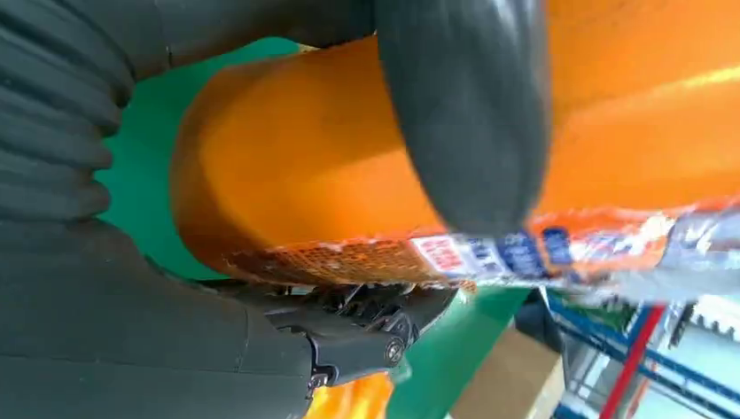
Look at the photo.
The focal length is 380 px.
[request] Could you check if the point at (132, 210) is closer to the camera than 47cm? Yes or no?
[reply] yes
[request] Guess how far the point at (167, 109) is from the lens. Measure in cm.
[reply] around 23.4cm
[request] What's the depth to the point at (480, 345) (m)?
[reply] around 0.663m
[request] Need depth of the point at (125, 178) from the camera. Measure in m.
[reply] around 0.228m
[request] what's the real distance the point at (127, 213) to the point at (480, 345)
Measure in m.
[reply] around 0.596m
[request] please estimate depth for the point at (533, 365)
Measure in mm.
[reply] around 708mm
